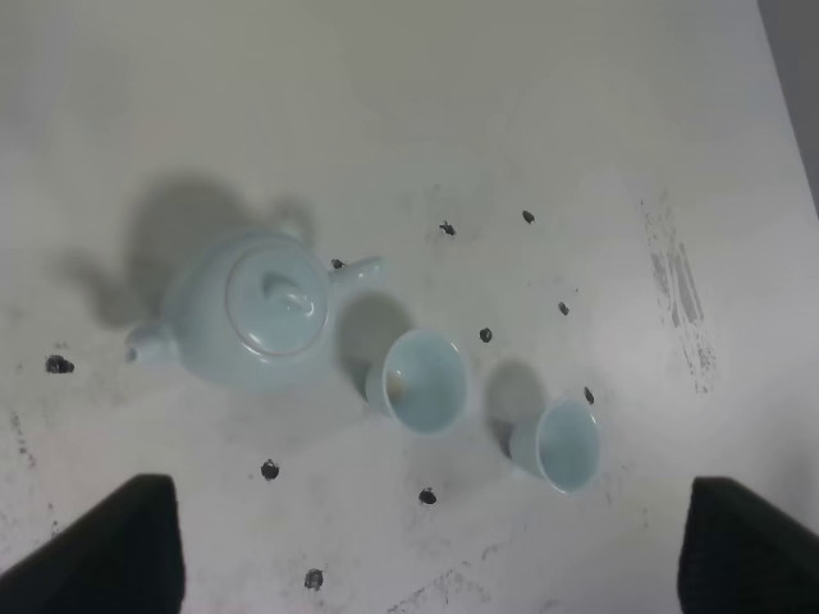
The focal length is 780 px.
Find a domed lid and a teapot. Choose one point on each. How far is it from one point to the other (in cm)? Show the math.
Domed lid: at (277, 288), depth ≈ 32.1 cm
Teapot: at (246, 319), depth ≈ 31.4 cm
Offset in the image plane ≈ 1.7 cm
Depth offset = 32.1 - 31.4 = 0.7 cm
Total distance = √(offset in the image plane² + depth offset²) = √(1.7² + 0.7²) = 1.8 cm
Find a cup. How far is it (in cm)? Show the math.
Location: (416, 384)
Edge pixels: (396, 417), (449, 342)
Span in the image = √((449 - 396)² + (417 - 342)²) = 92 px
Real span ≈ 5.2 cm
Depth = focal length × real span / span in the image = 780 × 5.2 / 92 = 44.1 cm
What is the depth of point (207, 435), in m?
0.376
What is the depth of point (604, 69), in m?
0.609
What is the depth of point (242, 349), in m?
0.315
